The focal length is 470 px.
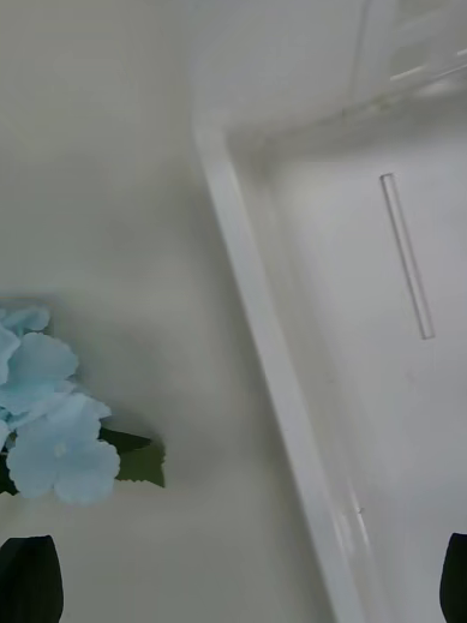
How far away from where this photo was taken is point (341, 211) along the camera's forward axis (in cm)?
21.2

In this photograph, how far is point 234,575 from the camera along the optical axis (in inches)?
10.04

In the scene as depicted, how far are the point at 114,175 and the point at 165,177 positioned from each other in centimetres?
2.7

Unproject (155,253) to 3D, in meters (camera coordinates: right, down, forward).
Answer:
(-0.040, -0.029, 0.242)

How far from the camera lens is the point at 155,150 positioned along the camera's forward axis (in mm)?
235

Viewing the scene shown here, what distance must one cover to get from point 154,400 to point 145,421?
0.045 ft

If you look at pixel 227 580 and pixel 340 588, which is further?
pixel 227 580

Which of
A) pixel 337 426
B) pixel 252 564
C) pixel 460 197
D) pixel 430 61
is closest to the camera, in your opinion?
pixel 430 61

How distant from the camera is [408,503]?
22.1cm

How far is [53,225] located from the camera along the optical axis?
9.97 inches

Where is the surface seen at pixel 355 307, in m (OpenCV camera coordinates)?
(0.056, -0.002, 0.215)

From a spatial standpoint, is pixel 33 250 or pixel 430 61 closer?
pixel 430 61

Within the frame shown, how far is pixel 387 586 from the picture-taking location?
0.23 meters

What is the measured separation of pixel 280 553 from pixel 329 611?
0.04 meters

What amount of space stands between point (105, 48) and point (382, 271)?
174 mm

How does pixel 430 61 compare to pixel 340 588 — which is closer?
pixel 430 61

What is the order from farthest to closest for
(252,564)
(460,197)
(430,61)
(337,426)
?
(252,564) > (337,426) > (460,197) > (430,61)

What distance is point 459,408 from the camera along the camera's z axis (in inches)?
8.24

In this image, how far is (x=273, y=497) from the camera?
0.24 m

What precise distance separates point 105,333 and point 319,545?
0.488 feet

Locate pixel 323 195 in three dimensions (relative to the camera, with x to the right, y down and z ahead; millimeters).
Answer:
(41, -53, 213)

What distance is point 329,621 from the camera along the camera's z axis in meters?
0.25
